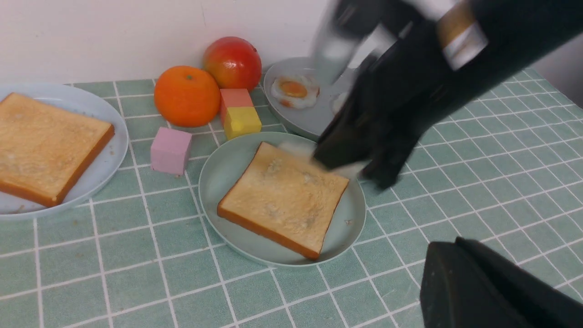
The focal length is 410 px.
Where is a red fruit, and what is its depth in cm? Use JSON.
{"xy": [232, 63], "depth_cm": 51.5}
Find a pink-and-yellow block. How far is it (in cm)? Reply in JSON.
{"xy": [239, 113], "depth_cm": 49.2}
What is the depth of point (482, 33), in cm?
23.2
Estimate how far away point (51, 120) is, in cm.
42.8
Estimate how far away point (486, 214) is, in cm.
52.1
